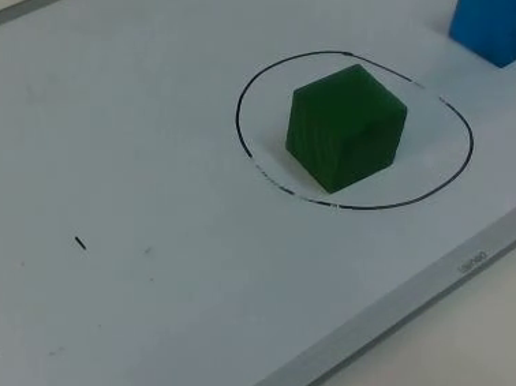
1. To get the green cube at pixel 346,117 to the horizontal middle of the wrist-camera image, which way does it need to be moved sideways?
Left.
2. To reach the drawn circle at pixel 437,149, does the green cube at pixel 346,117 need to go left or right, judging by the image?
Right.
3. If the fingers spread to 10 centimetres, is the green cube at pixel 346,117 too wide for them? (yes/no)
No.
